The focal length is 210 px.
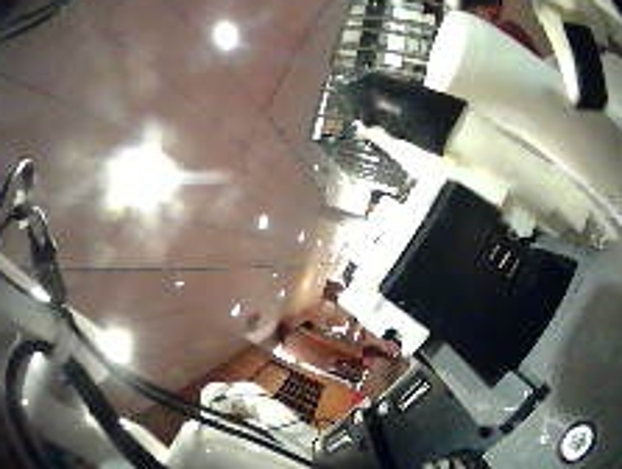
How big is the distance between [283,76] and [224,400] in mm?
3853

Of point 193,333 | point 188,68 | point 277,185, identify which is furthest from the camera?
point 277,185

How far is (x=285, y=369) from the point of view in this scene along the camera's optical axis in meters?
4.168

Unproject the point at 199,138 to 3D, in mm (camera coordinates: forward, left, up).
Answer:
(2103, 1239, 1085)

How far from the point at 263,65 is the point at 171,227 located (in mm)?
2464

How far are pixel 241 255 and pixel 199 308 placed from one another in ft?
3.657

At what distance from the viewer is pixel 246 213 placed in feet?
11.024

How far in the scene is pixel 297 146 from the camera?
4077mm

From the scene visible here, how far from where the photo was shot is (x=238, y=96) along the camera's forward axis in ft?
7.704

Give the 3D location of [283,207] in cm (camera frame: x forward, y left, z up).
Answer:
(430.6, 56.8, 54.3)

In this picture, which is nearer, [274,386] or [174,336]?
[174,336]

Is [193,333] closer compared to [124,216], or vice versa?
[124,216]

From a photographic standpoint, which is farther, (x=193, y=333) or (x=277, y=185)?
(x=277, y=185)

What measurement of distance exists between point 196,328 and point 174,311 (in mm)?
617

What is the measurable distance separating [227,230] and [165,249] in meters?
1.026

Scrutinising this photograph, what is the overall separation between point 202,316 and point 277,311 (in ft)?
8.662

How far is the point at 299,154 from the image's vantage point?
13.948ft

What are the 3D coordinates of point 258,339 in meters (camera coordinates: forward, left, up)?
(4.822, 1.320, -2.576)

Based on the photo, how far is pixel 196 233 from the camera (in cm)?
253.2

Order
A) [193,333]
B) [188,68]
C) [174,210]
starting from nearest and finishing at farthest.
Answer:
1. [188,68]
2. [174,210]
3. [193,333]

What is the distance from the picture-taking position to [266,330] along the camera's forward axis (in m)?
5.128

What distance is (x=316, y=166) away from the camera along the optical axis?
16.485 feet

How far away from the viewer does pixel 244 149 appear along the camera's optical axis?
283.4 centimetres
